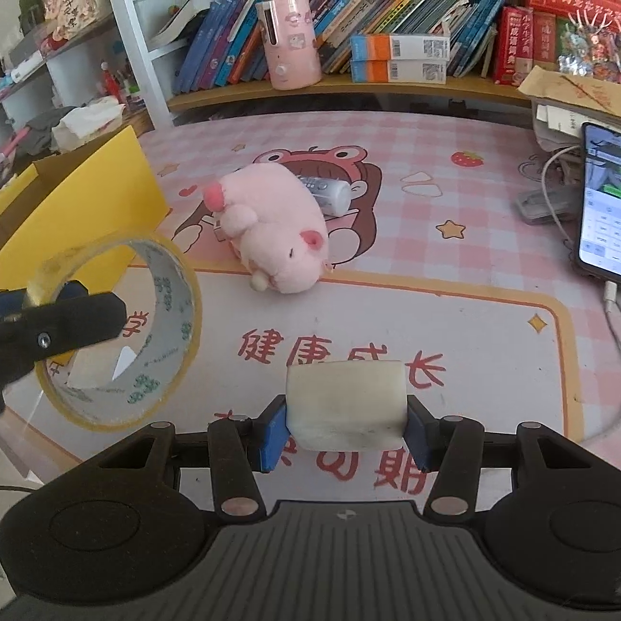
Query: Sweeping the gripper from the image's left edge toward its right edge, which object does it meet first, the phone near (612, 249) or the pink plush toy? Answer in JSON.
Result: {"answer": "the pink plush toy"}
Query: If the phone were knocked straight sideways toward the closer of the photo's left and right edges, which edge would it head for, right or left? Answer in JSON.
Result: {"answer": "right"}
